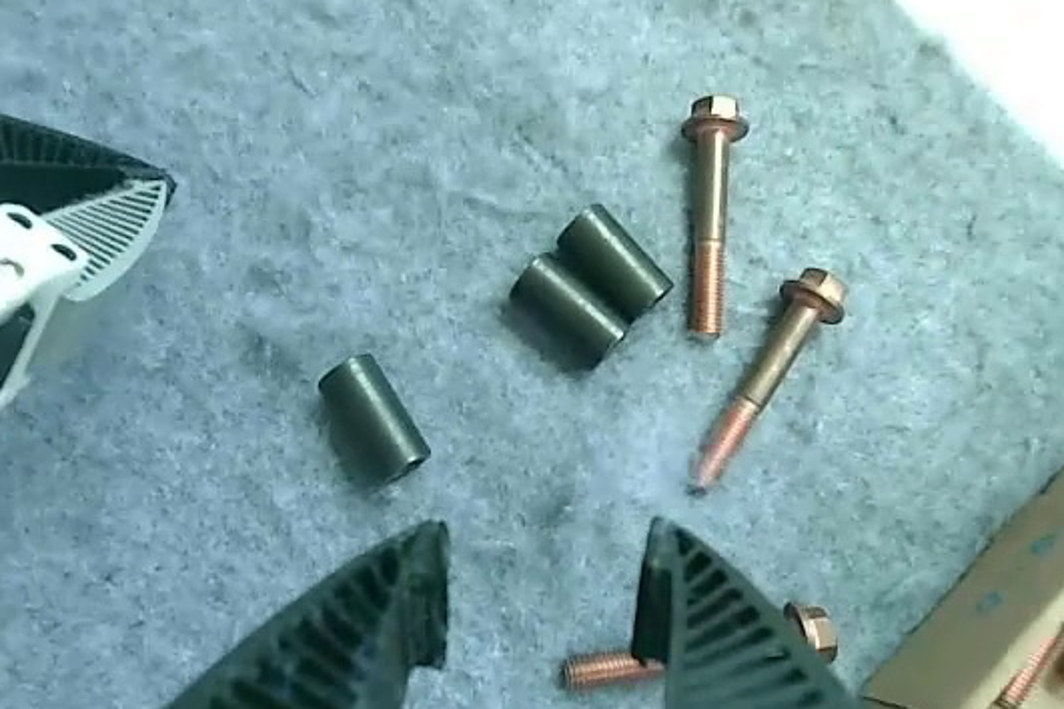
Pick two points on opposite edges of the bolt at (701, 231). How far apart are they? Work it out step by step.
Physical size ≈ 7.2 cm
Endpoints: (689, 327), (719, 96)
Apparent size = √((719 − 689)² + (327 − 96)²) = 233 px
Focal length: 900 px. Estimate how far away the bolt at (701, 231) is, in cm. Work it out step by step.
Depth = focal length × physical size / apparent size = 900 × 7.2 / 233 = 27.8 cm
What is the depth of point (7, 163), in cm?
19.6
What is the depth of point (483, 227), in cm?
28.0
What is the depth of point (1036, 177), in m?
0.299
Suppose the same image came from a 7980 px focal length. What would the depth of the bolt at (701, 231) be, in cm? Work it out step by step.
Depth = focal length × physical size / apparent size = 7980 × 7.2 / 233 = 246.6 cm
